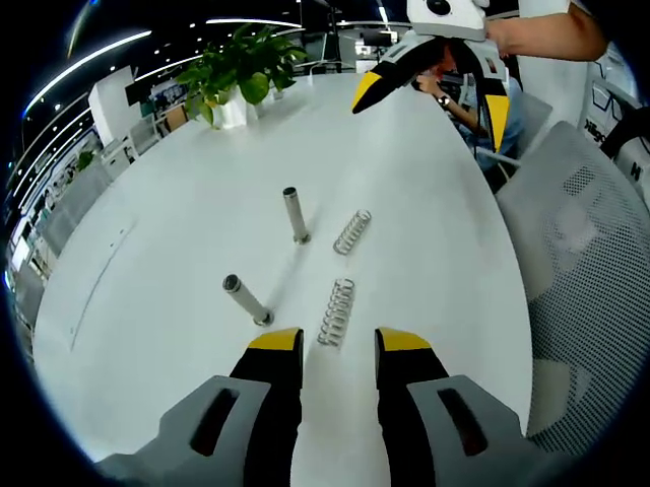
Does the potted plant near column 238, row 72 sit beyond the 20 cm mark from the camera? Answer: Yes.
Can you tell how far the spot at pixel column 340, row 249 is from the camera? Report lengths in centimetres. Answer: Around 19.0 cm.
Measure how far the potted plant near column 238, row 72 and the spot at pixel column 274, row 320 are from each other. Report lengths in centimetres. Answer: The distance is about 52.4 cm.
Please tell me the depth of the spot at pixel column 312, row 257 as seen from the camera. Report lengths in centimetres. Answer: The camera is 19.3 cm from the spot at pixel column 312, row 257.
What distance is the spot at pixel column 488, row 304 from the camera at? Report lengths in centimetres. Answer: Approximately 14.4 cm.
